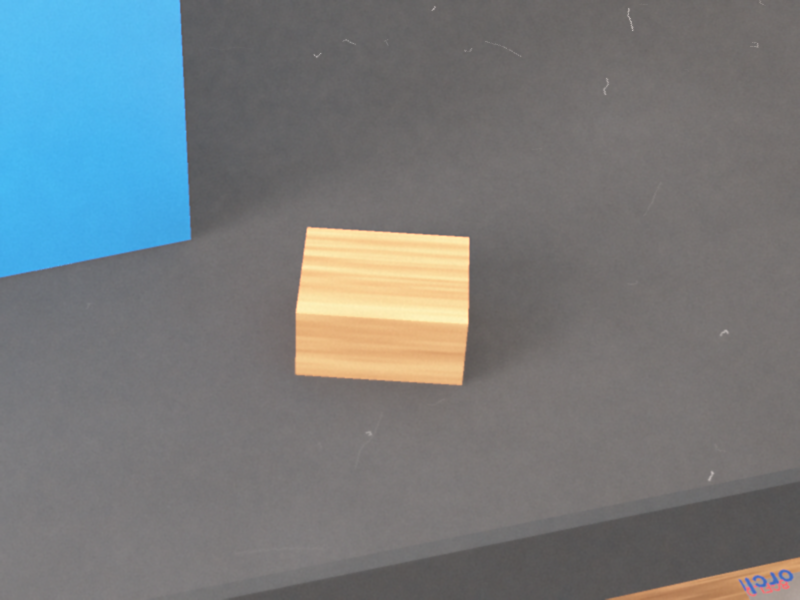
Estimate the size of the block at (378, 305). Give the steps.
Actual size ≈ 3.5 cm
Endpoints: (298, 300), (467, 311)
Size in the image = sqrt((467 - 298)^2 + (311 - 300)^2) = 169 px
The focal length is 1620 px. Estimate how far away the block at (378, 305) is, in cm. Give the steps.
Distance from the camera = focal length * actual size / size in the image = 1620 * 3.5 / 169 = 33.6 cm
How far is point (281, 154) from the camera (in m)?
0.40
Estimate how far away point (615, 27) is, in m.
0.45
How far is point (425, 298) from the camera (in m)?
0.34
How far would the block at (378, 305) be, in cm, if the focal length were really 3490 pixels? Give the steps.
Distance from the camera = focal length * actual size / size in the image = 3490 * 3.5 / 169 = 72.3 cm
